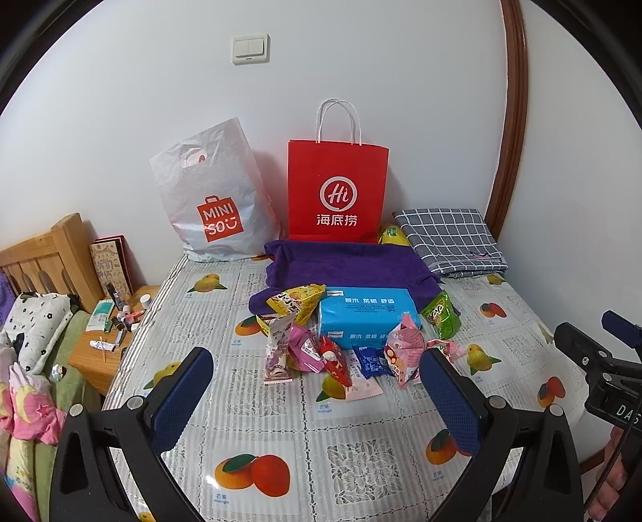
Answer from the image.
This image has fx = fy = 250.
- From this vantage point, how far off is the point at (118, 229)? Use centimeters.
- 61.3 centimeters
- From this vantage point, how far off is the point at (355, 111)? Use centimeters.
- 51.0 centimeters
- From this vantage point, how far off is the point at (498, 430)? Use centimeters.
- 4.8 centimeters
- From this vantage point, how far off is the point at (515, 185)? Use centimeters.
- 57.8 centimeters
- From this vantage point, how far off is the point at (350, 105)? Use centimeters.
- 49.8 centimeters
- From this vantage point, how far off is the point at (412, 457)? Use centimeters.
- 21.9 centimeters
- How far is the point at (355, 111) from the point at (317, 74)? Use centimeters.
- 13.9 centimeters
- What's the camera depth reading for the point at (317, 74)? Use centimeters.
- 44.2 centimeters
